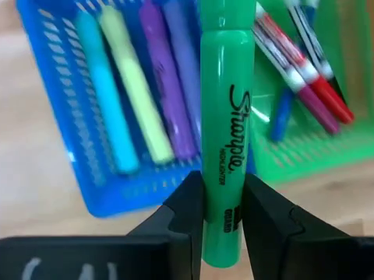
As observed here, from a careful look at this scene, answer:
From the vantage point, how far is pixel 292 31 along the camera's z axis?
0.187 m

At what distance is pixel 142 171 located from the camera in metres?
0.206

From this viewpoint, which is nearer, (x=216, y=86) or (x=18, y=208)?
(x=216, y=86)

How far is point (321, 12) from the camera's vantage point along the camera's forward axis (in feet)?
0.640

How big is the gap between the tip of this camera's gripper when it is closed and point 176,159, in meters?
0.100

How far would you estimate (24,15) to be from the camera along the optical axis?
0.145m

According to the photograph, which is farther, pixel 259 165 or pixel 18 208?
pixel 18 208

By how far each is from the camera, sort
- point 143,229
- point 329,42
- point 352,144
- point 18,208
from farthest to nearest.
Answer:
point 18,208 > point 329,42 > point 352,144 > point 143,229

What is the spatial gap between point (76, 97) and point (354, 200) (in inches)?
10.03

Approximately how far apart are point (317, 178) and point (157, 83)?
0.166 metres

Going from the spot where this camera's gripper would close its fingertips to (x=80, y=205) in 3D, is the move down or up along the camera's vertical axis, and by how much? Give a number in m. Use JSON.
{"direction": "down", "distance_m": 0.038}

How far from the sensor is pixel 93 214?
164 millimetres

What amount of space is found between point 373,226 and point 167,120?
22.6cm

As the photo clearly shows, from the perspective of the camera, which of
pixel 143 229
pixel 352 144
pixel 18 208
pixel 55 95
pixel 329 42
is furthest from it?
pixel 18 208

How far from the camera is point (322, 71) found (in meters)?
0.185

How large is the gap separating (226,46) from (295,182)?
7.47 inches

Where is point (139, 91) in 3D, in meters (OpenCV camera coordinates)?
(-0.035, -0.036, 0.191)

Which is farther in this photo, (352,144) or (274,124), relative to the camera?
(274,124)

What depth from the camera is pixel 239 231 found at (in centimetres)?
9.5

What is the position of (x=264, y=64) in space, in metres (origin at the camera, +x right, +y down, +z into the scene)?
(0.062, -0.061, 0.199)

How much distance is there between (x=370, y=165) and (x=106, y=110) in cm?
23.8

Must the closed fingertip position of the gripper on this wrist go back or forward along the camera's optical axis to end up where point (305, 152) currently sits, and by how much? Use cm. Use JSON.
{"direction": "forward", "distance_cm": 7.3}

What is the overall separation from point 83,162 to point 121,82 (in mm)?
69

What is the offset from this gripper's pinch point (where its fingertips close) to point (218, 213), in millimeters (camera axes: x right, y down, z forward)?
(-5, 6, -19)

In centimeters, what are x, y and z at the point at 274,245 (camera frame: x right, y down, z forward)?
(2.3, 2.7, 6.3)

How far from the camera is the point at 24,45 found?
203 millimetres

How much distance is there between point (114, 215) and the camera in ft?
0.543
